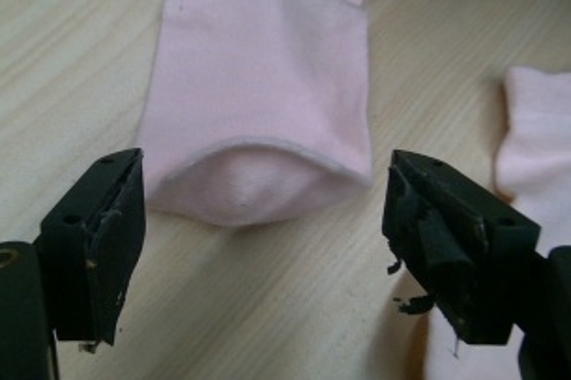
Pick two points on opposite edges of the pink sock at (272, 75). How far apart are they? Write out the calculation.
True size: about 8.1 cm
Edge pixels: (157, 66), (365, 84)
Apparent size = sqrt((365 - 157)^2 + (84 - 66)^2) = 209 px
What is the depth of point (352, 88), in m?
0.159
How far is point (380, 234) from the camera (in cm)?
14.3
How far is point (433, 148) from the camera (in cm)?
15.5
